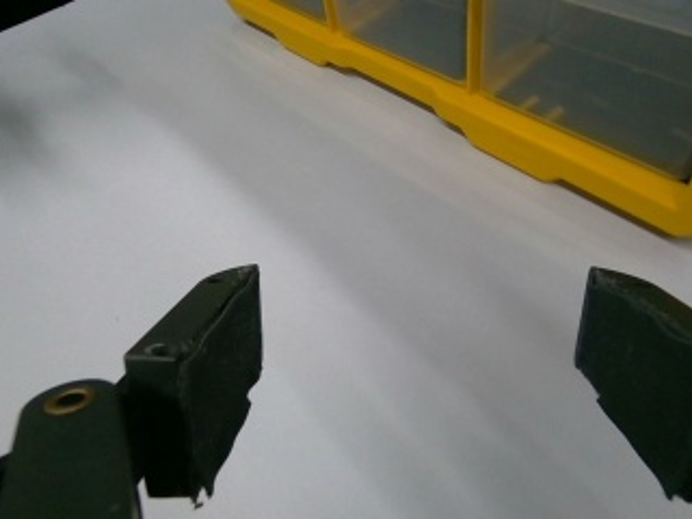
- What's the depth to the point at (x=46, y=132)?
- Roughly 14 inches.
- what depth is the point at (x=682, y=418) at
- Roughly 3 inches.
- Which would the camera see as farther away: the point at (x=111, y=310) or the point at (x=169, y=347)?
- The point at (x=111, y=310).
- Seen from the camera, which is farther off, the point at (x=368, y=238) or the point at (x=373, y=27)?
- The point at (x=373, y=27).
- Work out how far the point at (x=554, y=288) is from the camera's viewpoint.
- Roughly 8 inches.
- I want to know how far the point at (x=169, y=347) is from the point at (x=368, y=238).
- Roughly 7 inches.
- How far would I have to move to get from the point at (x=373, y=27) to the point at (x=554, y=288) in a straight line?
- Roughly 8 inches.
